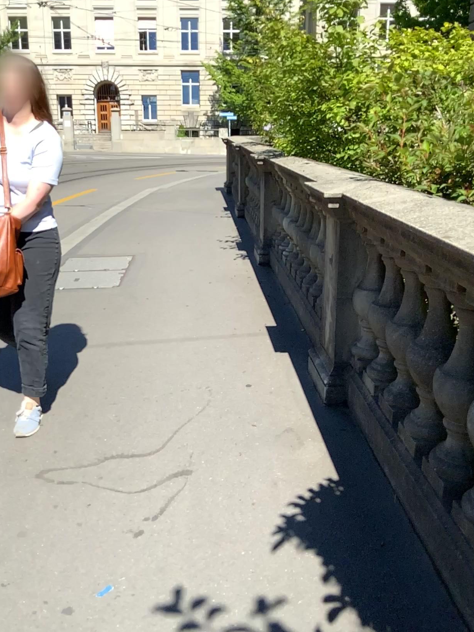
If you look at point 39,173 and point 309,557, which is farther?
point 39,173

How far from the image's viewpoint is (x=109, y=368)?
3.60 m

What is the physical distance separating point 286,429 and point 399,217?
1.22 meters

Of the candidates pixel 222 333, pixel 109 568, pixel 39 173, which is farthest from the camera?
pixel 222 333

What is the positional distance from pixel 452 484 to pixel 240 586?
0.73 metres

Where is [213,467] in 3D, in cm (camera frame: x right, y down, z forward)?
(-9, 62, 255)

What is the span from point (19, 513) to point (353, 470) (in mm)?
1294

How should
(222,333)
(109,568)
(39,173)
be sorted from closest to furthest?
(109,568) → (39,173) → (222,333)

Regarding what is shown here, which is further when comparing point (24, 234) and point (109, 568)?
point (24, 234)

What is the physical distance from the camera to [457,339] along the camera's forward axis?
1.92 metres

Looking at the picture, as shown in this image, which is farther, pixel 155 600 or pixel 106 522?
pixel 106 522

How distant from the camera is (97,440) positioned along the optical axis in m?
2.77

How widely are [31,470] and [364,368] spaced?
1.54 metres

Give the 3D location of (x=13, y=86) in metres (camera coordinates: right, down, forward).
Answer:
(-0.98, -1.01, 2.68)

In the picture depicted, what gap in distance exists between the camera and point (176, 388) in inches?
130

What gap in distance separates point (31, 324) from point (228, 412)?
1024 mm

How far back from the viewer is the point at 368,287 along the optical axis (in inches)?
114

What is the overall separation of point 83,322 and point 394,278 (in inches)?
101

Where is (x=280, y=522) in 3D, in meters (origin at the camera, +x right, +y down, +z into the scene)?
(0.15, 0.73, 2.19)

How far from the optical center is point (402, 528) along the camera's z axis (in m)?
2.14

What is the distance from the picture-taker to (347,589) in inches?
73.8

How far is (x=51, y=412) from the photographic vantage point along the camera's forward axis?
306 centimetres

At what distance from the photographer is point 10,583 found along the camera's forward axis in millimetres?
1928
